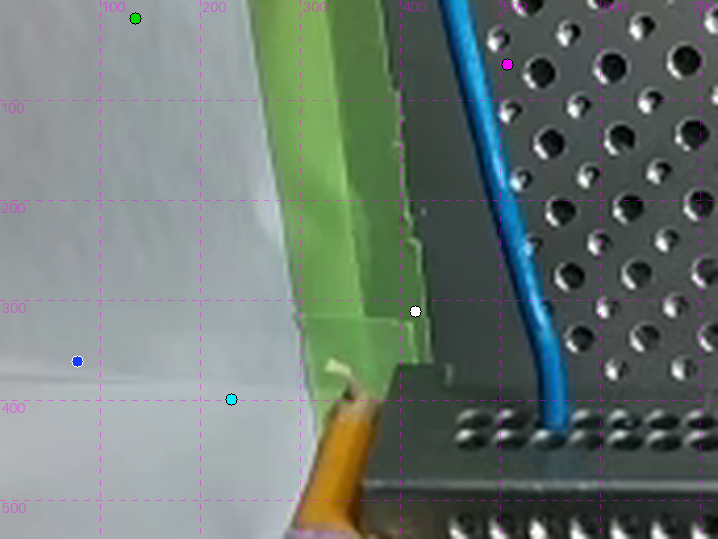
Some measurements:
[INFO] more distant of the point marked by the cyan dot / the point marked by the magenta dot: the point marked by the cyan dot
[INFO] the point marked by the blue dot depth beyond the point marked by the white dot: 0.073 m
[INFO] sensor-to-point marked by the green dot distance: 0.388 m
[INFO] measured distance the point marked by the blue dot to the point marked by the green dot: 0.130 m
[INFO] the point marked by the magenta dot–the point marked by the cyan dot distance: 0.155 m
